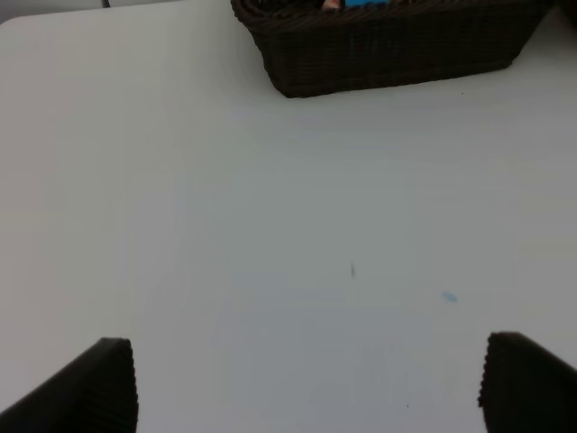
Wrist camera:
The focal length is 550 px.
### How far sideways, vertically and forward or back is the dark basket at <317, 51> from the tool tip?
0.7 inches right; 1.0 inches up; 14.3 inches forward.

